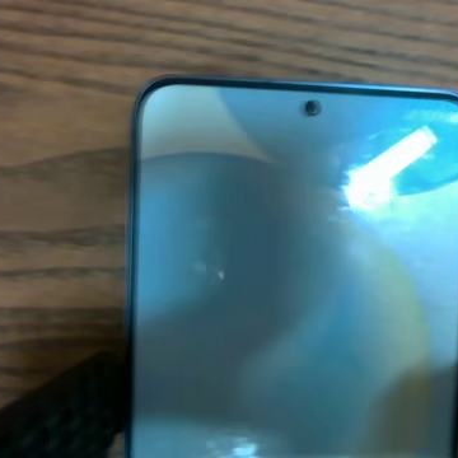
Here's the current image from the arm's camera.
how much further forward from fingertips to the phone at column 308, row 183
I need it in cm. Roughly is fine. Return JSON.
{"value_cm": 1}
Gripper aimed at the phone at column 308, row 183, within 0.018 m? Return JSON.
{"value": false}
